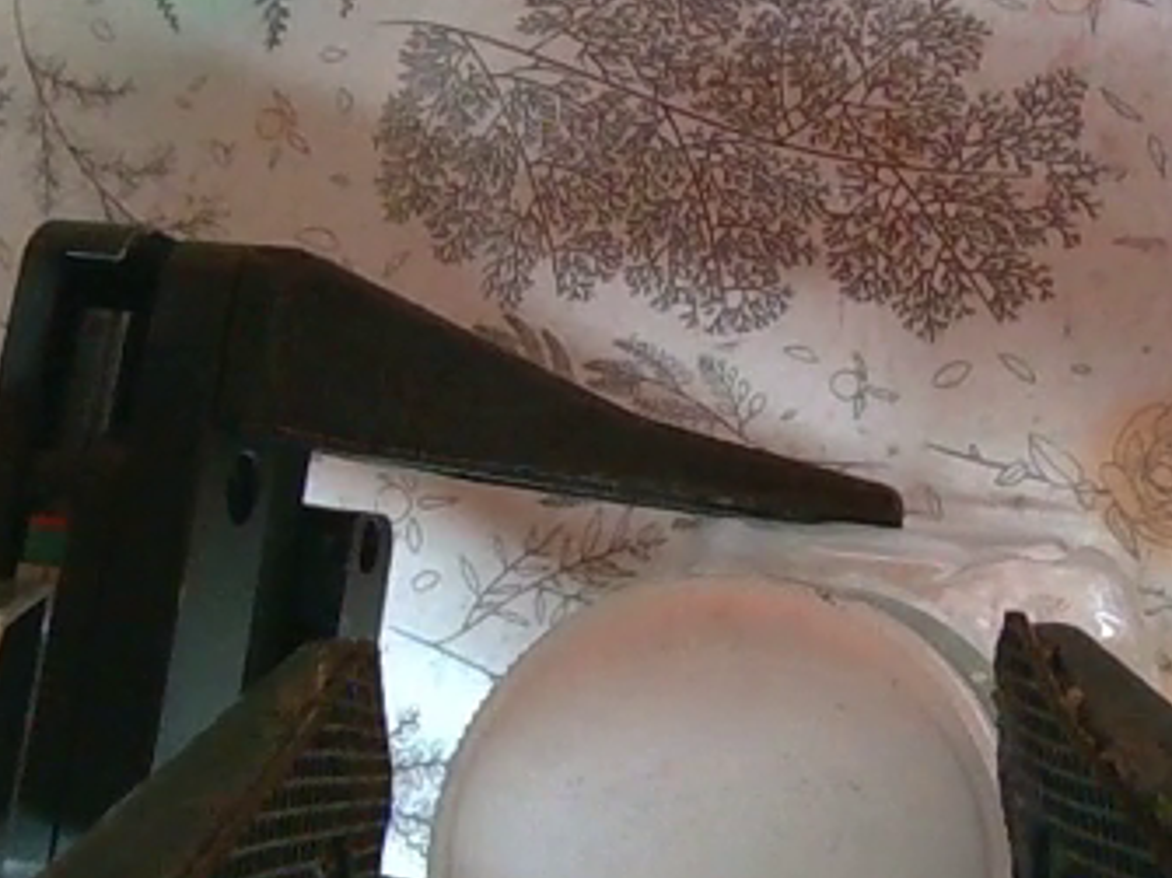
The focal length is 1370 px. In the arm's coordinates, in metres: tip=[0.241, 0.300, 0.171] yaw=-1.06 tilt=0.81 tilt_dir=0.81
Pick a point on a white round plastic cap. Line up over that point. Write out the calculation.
White round plastic cap: at (718, 851)
Spot straight below the gripper: (688, 699)
Offset right in the picture ~ 0.001 m
Offset up in the picture ~ -0.010 m
Picture right, in the arm's axes = (cos(yaw), sin(yaw)) = (cos(-1.06), sin(-1.06)) = (0.489, -0.872)
Picture up, in the arm's axes = (-sin(yaw), cos(yaw)) = (0.872, 0.489)
Move = offset right * picture right + offset up * picture up = 0.001 * (0.489, -0.872) + (-0.010) * (0.872, 0.489) = (-0.008, -0.006) m
New position = tip + move = (0.241, 0.300) + (-0.008, -0.006) = (0.233, 0.294) m
Distance to move = sqrt((-0.008)**2 + (-0.006)**2) = 0.010 m
Lined up already (within 0.02 m)? 0.010 < 0.02, so yes
